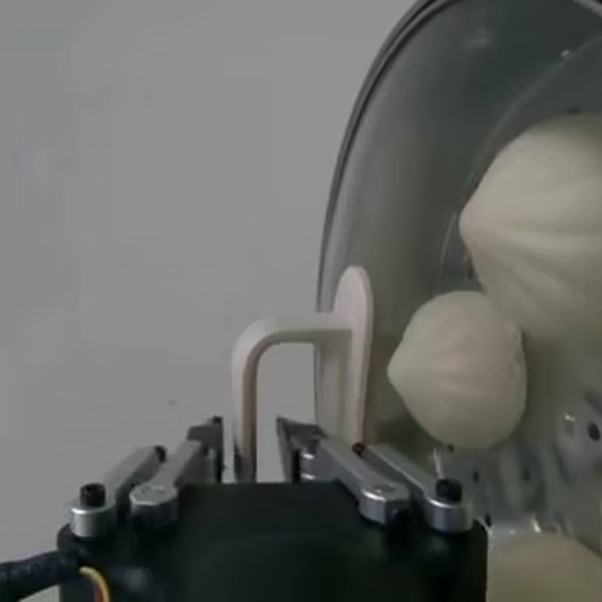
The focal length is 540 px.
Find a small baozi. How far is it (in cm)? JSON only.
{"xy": [457, 368], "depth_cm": 23.9}
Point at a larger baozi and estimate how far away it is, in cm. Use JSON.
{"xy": [583, 224], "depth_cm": 15.6}
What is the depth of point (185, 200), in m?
0.48
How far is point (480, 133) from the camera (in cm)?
24.4
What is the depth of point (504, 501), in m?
0.26
